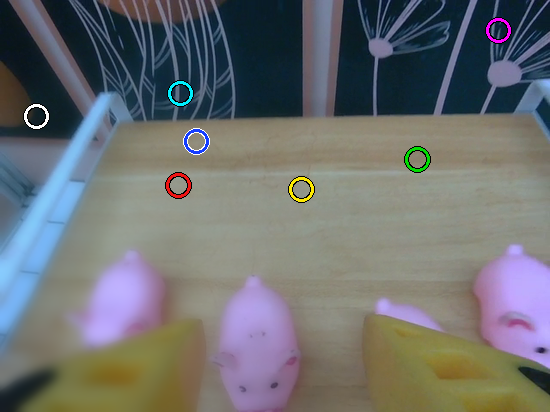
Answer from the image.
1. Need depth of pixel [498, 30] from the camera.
35.8 centimeters
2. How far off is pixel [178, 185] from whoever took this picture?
20.8 centimeters
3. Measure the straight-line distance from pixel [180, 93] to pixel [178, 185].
31.4 centimeters
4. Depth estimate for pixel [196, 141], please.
23.2 centimeters
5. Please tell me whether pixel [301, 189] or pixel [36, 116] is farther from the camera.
Pixel [36, 116]
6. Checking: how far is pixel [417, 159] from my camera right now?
20.8 centimeters
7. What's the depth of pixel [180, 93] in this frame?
47.6 centimeters
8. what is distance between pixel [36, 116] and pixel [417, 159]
59.5 centimeters
